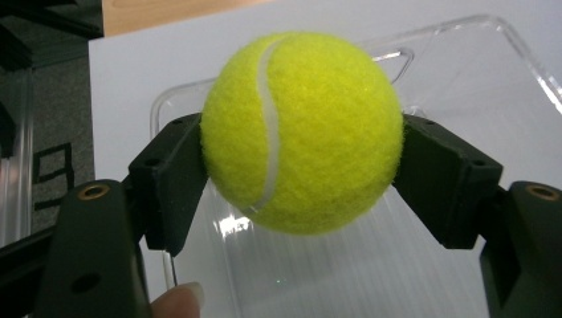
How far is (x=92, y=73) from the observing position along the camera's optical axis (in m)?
0.216

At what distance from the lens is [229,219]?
171mm

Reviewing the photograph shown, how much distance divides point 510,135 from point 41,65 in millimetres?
1382

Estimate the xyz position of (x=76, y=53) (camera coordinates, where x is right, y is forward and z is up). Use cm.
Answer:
(-76.6, 107.1, 39.6)

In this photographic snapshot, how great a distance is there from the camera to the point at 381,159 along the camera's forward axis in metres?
0.089

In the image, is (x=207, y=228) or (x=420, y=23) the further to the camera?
(x=420, y=23)

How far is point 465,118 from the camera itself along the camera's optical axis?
0.629ft

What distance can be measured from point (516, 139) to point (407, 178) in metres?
0.141

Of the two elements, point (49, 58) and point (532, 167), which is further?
point (49, 58)

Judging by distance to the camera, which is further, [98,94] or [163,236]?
[98,94]

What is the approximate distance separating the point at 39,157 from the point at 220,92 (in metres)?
1.111

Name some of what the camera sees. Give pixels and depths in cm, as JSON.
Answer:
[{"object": "tennis ball", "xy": [301, 133], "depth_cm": 7.9}]

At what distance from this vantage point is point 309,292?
0.156 meters

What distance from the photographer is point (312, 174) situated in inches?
3.24

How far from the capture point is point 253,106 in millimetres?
81

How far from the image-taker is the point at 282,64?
0.267 feet

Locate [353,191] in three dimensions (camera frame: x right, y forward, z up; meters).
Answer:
(0.022, 0.087, -0.010)

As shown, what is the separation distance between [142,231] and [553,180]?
227 millimetres
